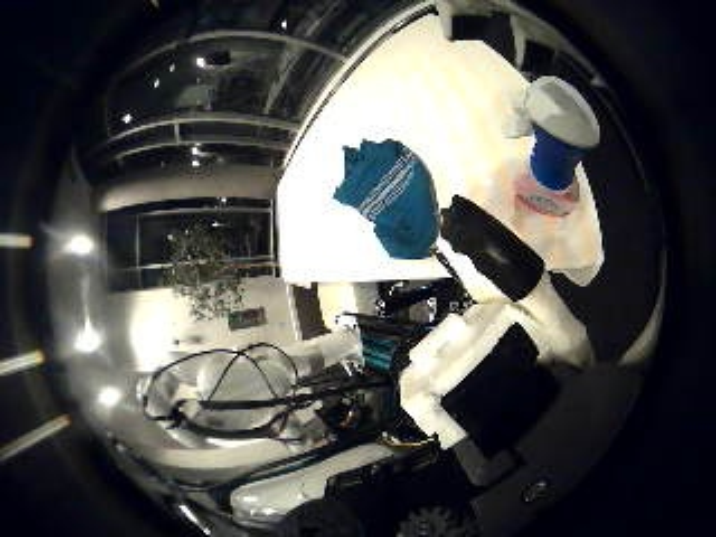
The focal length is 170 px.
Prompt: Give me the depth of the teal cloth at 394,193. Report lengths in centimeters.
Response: It's about 40.8 centimeters away.

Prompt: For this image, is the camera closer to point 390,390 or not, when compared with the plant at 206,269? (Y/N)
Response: Y

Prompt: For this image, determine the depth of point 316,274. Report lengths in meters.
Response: Depth: 0.885 meters.

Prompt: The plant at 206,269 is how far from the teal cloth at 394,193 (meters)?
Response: My estimate is 2.652 meters.

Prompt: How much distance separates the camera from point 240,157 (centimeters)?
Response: It's roughly 318.1 centimeters from the lens.

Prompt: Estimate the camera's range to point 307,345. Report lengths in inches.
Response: Looks like 17.4 inches.

